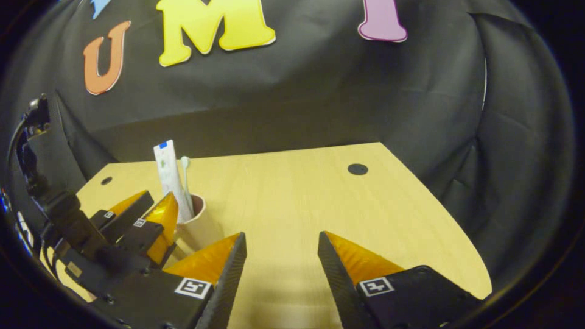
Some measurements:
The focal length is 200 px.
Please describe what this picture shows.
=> A wide-angle view shows a light wooden table with a cup holding a toothbrush and a white tube-like item, black and orange grippers in front, and colourful letters on a dark backdrop.
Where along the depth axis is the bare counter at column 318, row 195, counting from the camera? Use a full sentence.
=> The camera depth at the bare counter at column 318, row 195 is 15.3 inches.
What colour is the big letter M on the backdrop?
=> The letter M is yellow.
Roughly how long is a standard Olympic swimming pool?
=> 50 metres
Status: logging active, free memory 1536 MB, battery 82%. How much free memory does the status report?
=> 1536 MB
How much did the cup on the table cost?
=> I can't tell from the photo.
